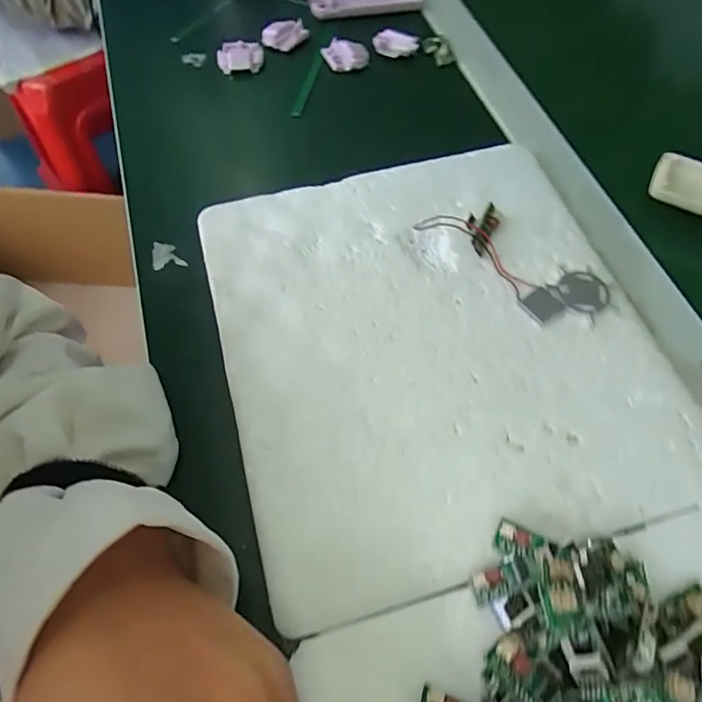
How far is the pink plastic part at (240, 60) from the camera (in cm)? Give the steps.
Edge pixels: (216, 57), (264, 57)
Physical size ≈ 4.3 cm
Apparent size = 264 - 216 = 48 px
Focal length ≈ 490 px
Depth = focal length × physical size / apparent size = 490 × 4.3 / 48 = 43.9 cm
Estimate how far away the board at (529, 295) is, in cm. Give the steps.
Edge pixels: (442, 215), (593, 321)
Physical size ≈ 11.5 cm
Apparent size = √((593 - 442)² + (321 - 215)²) = 184 px
Depth = focal length × physical size / apparent size = 490 × 11.5 / 184 = 30.6 cm
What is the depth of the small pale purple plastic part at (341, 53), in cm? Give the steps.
Edge pixels: (321, 54), (369, 54)
Physical size ≈ 4.4 cm
Apparent size = 369 - 321 = 48 px
Depth = focal length × physical size / apparent size = 490 × 4.4 / 48 = 44.9 cm
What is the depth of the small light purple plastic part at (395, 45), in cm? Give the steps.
Edge pixels: (372, 37), (417, 50)
Physical size ≈ 4.3 cm
Apparent size = √((417 - 372)² + (50 - 37)²) = 47 px
Depth = focal length × physical size / apparent size = 490 × 4.3 / 47 = 44.8 cm
